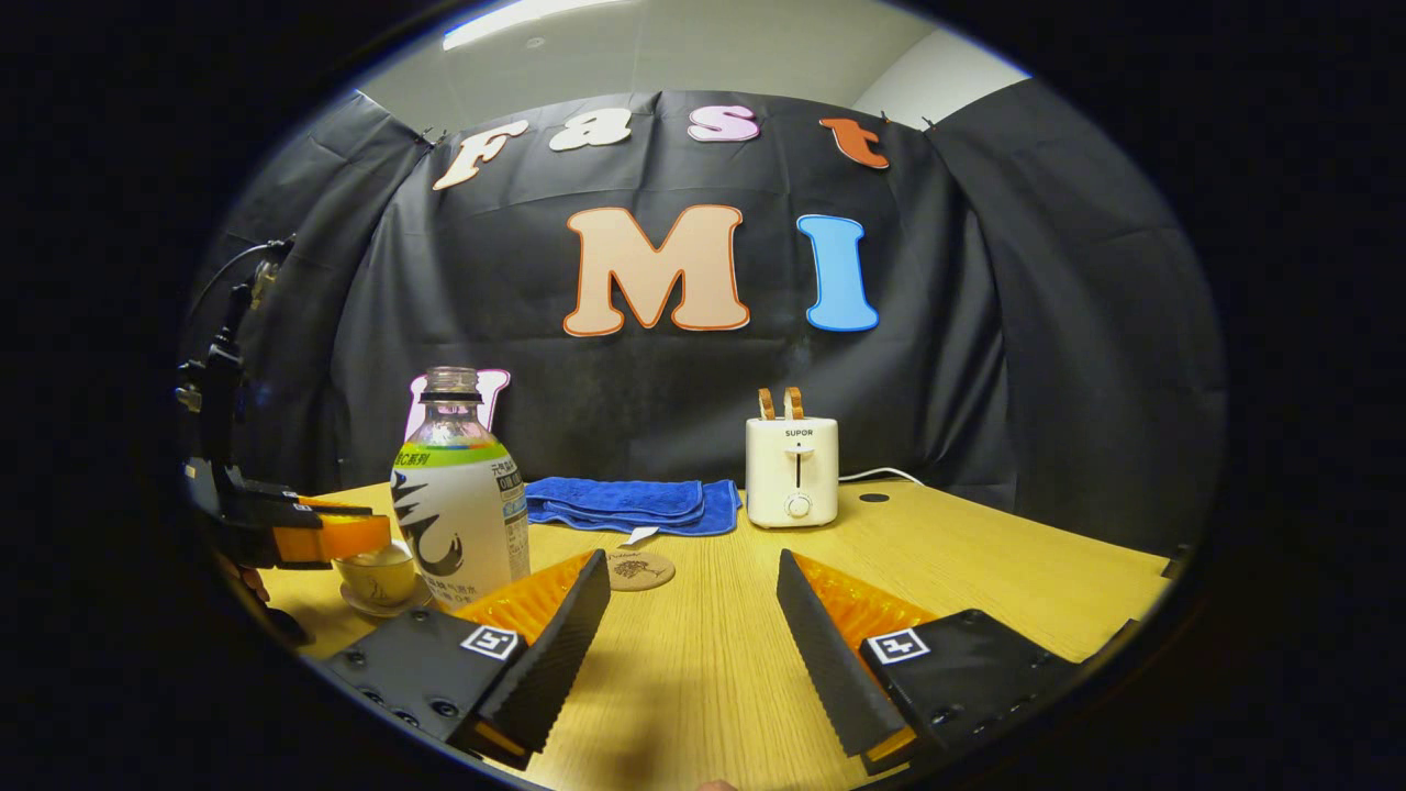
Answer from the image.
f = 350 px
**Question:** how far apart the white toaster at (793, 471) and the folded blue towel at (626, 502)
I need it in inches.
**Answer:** 10.5 inches

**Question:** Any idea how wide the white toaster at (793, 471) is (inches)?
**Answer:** 5.0 inches

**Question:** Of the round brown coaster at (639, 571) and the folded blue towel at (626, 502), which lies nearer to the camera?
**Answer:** the round brown coaster

